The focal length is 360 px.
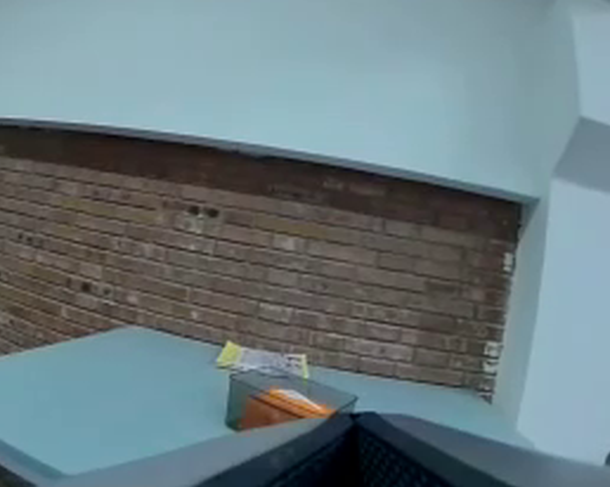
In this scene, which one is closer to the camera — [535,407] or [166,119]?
[535,407]

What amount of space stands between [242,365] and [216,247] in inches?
17.10

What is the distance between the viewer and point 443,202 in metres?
1.158

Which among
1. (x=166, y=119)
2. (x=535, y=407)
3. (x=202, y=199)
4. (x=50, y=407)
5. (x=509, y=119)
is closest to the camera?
(x=50, y=407)

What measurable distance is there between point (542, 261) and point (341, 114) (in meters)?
0.773

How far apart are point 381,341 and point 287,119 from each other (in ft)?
2.572

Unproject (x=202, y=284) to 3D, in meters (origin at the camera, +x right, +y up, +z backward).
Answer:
(-0.354, -0.141, -1.223)

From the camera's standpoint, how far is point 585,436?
2.744ft

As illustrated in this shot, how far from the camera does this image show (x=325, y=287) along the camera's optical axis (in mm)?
1176

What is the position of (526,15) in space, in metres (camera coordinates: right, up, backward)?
(0.813, 0.881, -1.061)

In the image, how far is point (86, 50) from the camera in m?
1.226

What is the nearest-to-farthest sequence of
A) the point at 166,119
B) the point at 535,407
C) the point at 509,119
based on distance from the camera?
the point at 535,407 < the point at 509,119 < the point at 166,119

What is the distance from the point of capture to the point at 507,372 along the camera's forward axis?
1013 mm

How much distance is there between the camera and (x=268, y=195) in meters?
1.228

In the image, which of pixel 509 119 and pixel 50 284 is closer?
pixel 509 119

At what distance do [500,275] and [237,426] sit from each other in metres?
0.965

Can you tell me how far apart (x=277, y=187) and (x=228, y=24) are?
2.030ft

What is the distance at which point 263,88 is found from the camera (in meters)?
1.124

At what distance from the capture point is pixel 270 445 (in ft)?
0.291

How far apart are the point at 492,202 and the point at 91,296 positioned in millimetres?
1504

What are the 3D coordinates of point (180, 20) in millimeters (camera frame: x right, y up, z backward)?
(-477, 819, -1190)

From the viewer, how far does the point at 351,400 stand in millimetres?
616

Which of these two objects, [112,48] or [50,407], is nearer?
[50,407]
